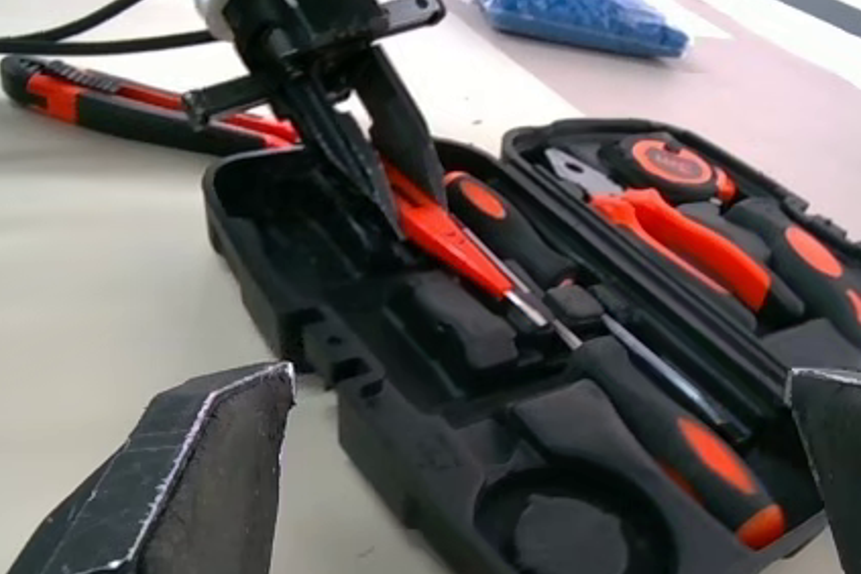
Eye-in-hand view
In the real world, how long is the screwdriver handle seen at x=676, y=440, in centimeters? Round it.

9 centimetres or so.

